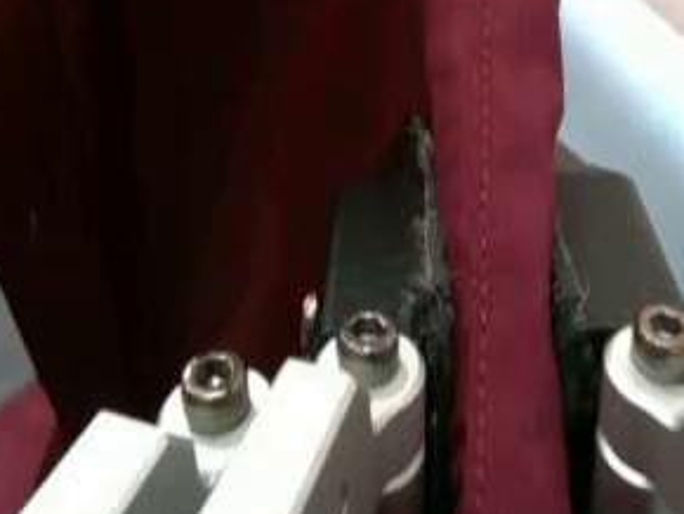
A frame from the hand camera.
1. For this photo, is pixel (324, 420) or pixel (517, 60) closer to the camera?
Between pixel (324, 420) and pixel (517, 60), the one closer to the camera is pixel (324, 420).
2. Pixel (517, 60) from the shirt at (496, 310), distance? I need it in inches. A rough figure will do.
As the crow flies, pixel (517, 60) to the shirt at (496, 310) is 1 inch.
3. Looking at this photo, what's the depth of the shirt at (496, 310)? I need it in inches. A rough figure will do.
The image puts the shirt at (496, 310) at a depth of 4 inches.
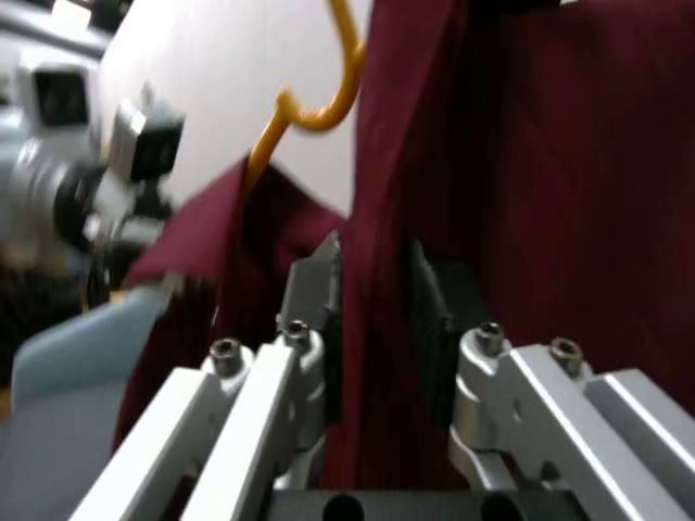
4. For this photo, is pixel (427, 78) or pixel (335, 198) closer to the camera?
Between pixel (427, 78) and pixel (335, 198), the one closer to the camera is pixel (427, 78).
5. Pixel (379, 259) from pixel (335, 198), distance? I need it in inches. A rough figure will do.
As the crow flies, pixel (379, 259) to pixel (335, 198) is 31 inches.
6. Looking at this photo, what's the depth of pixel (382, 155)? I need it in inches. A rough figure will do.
The image puts pixel (382, 155) at a depth of 5 inches.
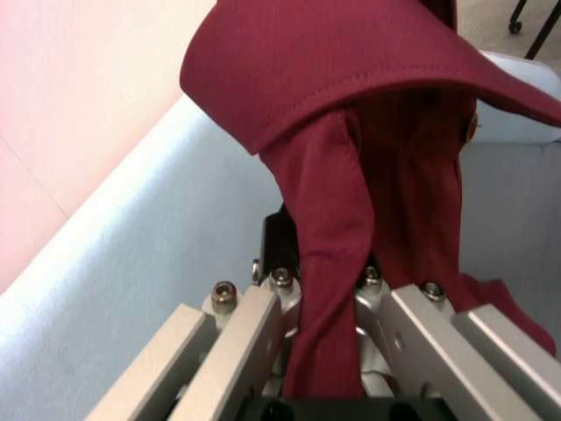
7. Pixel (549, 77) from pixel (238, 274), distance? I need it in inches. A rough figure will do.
As the crow flies, pixel (549, 77) to pixel (238, 274) is 27 inches.
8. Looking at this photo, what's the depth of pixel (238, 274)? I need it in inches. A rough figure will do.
The image puts pixel (238, 274) at a depth of 24 inches.
